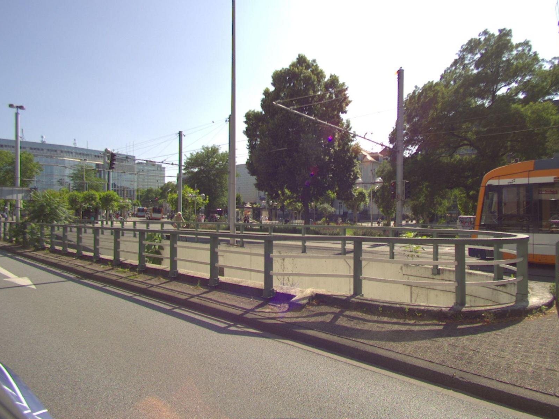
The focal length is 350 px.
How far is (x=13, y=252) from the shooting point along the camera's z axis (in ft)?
50.7

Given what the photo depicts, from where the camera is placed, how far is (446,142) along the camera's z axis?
32300 millimetres

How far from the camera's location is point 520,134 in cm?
2646

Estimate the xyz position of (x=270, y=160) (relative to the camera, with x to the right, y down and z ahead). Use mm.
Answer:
(-677, -3861, 28223)

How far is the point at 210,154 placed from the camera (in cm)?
7111

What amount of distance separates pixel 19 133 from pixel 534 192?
4505cm

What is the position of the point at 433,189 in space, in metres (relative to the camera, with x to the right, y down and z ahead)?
(14.30, -1.81, 31.99)

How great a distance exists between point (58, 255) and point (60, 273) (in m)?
3.65

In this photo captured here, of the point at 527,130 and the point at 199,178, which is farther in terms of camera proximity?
the point at 199,178

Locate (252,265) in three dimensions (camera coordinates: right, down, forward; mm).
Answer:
(-935, 1916, 12283)

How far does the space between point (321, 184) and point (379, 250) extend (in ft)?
39.1

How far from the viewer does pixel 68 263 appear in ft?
37.6

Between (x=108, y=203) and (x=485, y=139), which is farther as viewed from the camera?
(x=108, y=203)

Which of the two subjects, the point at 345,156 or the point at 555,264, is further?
the point at 345,156

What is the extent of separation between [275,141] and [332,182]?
5861 mm

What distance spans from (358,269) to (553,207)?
234 inches

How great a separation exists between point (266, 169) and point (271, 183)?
8.12 ft

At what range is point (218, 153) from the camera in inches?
2873

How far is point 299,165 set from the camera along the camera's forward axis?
89.3 feet

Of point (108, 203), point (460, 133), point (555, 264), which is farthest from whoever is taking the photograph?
point (108, 203)

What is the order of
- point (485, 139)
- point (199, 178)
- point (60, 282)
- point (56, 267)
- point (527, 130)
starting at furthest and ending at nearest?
1. point (199, 178)
2. point (485, 139)
3. point (527, 130)
4. point (56, 267)
5. point (60, 282)

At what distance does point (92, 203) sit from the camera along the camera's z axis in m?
53.2

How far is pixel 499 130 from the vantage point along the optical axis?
89.7 ft
